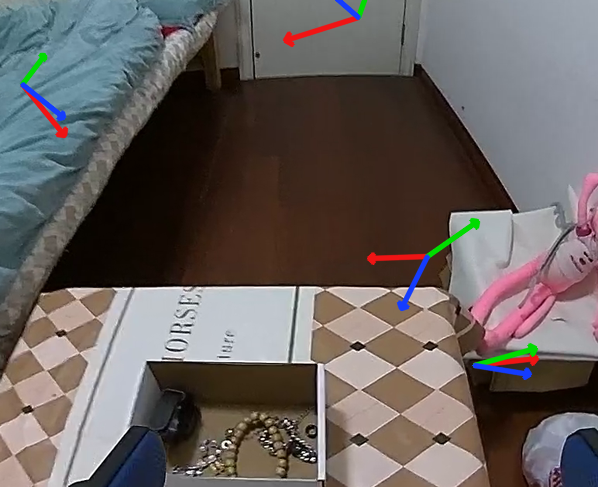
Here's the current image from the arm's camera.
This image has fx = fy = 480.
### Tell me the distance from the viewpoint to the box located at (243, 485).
Roughly 35.3 centimetres

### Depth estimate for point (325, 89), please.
Roughly 234.7 centimetres

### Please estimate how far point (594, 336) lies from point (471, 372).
Roughly 26.4 centimetres

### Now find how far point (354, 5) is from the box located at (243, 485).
Roughly 235.8 centimetres

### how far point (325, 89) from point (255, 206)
Roughly 107.2 centimetres

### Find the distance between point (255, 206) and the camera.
Roughly 154.9 centimetres

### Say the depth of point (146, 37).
Roughly 132.1 centimetres

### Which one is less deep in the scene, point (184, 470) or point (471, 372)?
Point (184, 470)

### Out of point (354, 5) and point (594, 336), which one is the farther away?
Point (354, 5)

